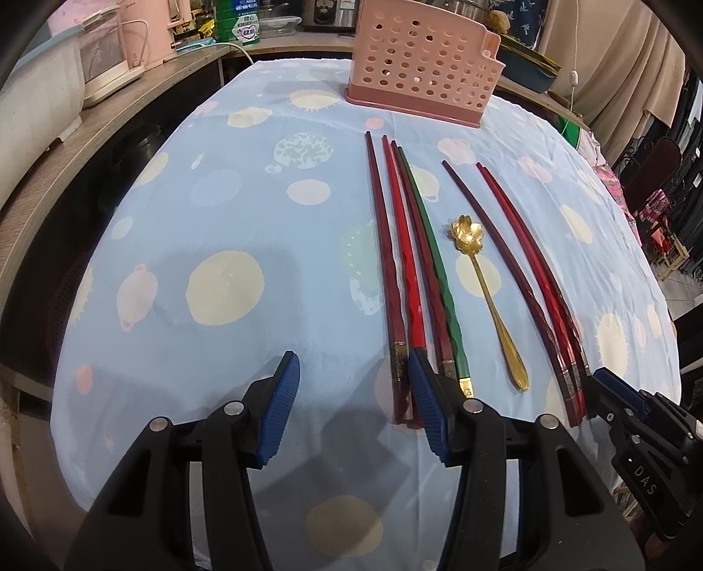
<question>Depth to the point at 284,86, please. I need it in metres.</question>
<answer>0.282 metres</answer>
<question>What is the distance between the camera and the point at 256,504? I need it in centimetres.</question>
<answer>8.6 centimetres</answer>
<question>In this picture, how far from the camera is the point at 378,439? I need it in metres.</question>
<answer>0.109 metres</answer>
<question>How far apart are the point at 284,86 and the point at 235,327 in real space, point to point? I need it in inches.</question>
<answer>12.9 inches</answer>
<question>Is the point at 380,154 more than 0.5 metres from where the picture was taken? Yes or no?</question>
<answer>no</answer>
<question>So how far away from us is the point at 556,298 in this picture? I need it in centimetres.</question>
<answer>15.8 centimetres</answer>
